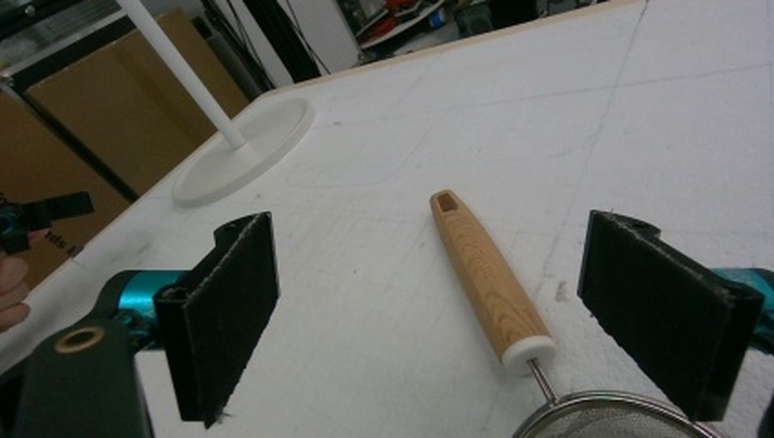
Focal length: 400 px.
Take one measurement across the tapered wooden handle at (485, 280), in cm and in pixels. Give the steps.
True span ≈ 2.1 cm
Edge pixels: (468, 292), (508, 267)
Span in the image = √((508 - 468)² + (292 - 267)²) = 47 px
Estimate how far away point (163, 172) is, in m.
1.897
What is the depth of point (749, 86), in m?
0.203
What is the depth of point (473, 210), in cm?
23.3
